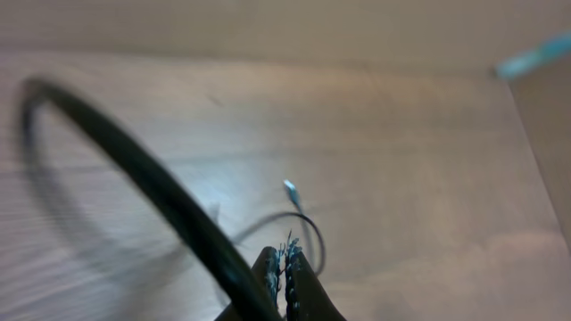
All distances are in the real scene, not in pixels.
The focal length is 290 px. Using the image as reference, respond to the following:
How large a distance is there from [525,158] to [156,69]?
0.810m

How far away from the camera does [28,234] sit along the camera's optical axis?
32.1 cm

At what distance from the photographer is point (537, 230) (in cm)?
63.0

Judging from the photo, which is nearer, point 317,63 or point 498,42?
point 317,63

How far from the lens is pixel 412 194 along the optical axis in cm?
53.1

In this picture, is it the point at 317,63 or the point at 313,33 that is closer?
the point at 313,33

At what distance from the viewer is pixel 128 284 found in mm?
343

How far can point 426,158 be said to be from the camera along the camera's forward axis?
1.859 ft

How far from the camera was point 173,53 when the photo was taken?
0.436m

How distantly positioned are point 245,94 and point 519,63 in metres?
0.670

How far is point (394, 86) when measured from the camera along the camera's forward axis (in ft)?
1.920

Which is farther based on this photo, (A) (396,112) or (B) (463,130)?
(B) (463,130)

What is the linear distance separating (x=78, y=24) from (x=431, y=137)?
0.609 meters

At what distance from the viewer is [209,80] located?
446 millimetres

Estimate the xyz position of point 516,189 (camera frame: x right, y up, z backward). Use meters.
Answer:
(0.512, -0.063, -0.639)

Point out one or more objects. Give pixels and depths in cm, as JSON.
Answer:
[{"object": "silver plug", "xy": [290, 186], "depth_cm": 44.9}]

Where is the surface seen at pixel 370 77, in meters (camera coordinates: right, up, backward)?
(0.166, 0.165, -0.569)

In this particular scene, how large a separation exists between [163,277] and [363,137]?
1.260 ft
